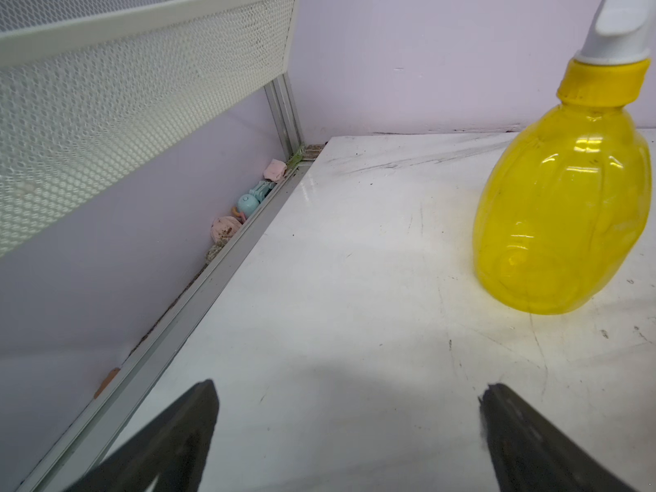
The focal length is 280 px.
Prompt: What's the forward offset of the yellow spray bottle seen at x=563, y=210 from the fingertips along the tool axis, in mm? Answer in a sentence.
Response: The gripper's remaining advance to be level with the yellow spray bottle seen at x=563, y=210 is 73 millimeters.

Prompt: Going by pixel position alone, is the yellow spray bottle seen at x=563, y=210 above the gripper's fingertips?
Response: Yes.

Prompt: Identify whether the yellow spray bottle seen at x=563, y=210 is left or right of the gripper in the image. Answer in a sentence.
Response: The yellow spray bottle seen at x=563, y=210 lies to the gripper's right.

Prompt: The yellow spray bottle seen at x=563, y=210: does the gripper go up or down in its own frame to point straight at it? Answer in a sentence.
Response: In the end effector's frame, pointing straight at the yellow spray bottle seen at x=563, y=210 requires the gripper to move up.

